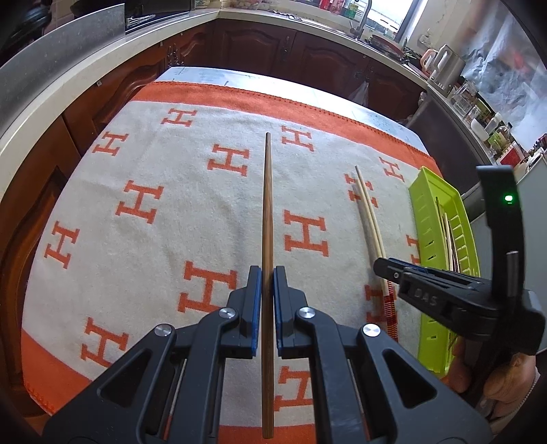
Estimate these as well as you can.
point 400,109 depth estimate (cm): 87.9
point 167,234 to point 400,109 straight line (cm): 122.9
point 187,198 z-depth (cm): 20.0
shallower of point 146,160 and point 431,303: point 431,303
